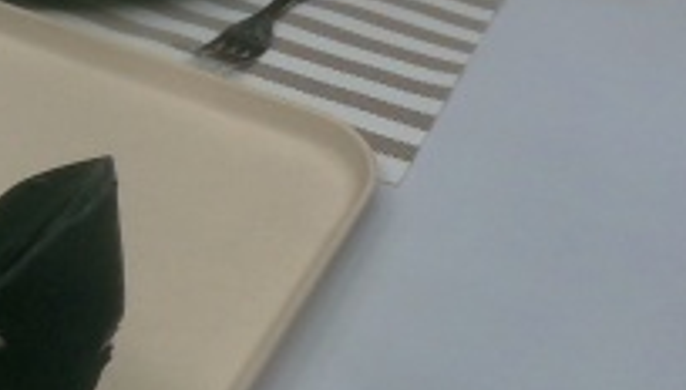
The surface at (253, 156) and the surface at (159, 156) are 3 cm apart.
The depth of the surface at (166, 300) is 22 cm.
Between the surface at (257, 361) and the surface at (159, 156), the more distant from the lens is the surface at (159, 156).
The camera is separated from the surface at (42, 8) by 33 cm.
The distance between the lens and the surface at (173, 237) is 24 cm.
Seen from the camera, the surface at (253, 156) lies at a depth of 27 cm.
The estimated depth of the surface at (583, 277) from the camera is 24 cm.
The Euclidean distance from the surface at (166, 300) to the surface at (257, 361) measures 4 cm.
